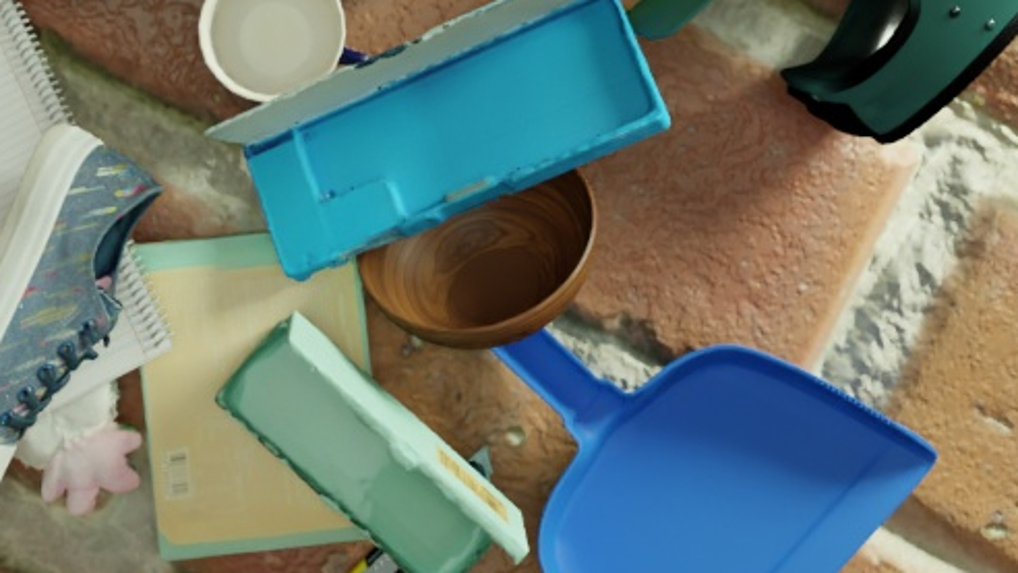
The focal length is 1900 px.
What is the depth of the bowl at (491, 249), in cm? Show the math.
Endpoints: (371, 306), (597, 219)
Actual size ≈ 14.7 cm
Size in pixels = √((597 - 371)² + (306 - 219)²) = 242 px
Depth = focal length × actual size / size in pixels = 1900 × 14.7 / 242 = 115.4 cm
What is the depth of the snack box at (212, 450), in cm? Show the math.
Endpoints: (249, 233), (247, 553)
Actual size ≈ 19.8 cm
Size in pixels = √((249 - 247)² + (553 - 233)²) = 320 px
Depth = focal length × actual size / size in pixels = 1900 × 19.8 / 320 = 117.6 cm
